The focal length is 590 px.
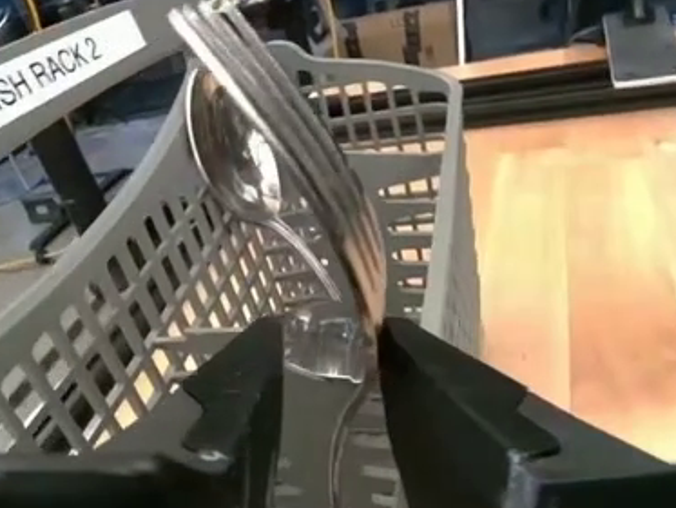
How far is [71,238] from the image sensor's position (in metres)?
2.481

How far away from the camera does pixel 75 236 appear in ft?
8.162

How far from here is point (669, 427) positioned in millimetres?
250

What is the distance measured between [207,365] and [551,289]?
0.927ft

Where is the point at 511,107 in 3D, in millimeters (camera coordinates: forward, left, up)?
(515, -144, 123)

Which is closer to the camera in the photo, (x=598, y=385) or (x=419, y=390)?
(x=419, y=390)

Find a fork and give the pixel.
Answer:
[256, 113]

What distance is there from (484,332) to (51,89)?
244 mm

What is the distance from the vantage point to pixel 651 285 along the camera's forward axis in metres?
0.319

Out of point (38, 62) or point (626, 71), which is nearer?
point (38, 62)

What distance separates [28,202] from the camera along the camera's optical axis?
2829 millimetres

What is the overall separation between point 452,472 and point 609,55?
1.760 feet

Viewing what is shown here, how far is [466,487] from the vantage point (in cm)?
7.1

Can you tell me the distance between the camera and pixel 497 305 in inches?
12.99

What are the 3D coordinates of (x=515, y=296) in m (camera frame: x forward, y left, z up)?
(0.334, -0.095, -0.023)

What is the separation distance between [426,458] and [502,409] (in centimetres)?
1.6

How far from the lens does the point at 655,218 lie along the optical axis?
0.365m

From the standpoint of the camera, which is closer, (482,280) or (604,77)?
(482,280)
